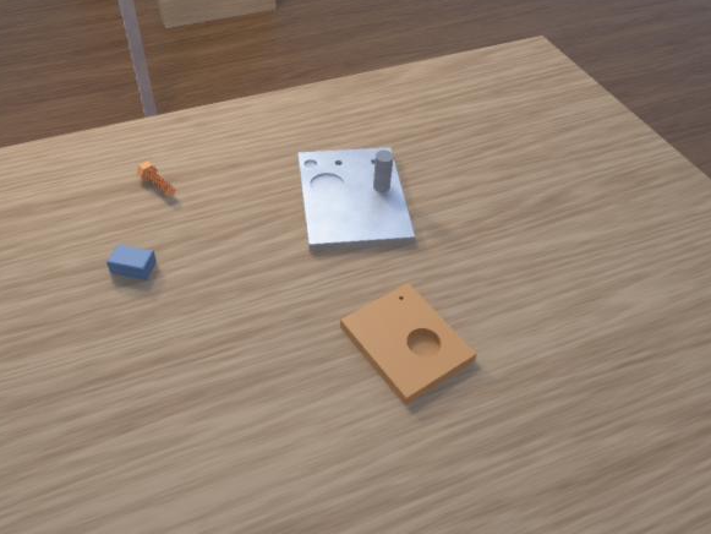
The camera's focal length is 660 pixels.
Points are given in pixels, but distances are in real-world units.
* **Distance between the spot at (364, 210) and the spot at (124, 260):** 245 mm
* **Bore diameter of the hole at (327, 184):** 38 mm
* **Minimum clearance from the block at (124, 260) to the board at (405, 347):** 192 mm
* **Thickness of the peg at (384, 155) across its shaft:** 19 mm
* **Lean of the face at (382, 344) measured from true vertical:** 90 degrees
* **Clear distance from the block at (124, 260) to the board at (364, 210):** 151 mm
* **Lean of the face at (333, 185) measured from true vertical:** 88 degrees
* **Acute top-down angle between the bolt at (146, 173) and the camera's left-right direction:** 45 degrees
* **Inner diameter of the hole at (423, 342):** 30 mm
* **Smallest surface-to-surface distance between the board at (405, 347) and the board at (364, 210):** 59 mm
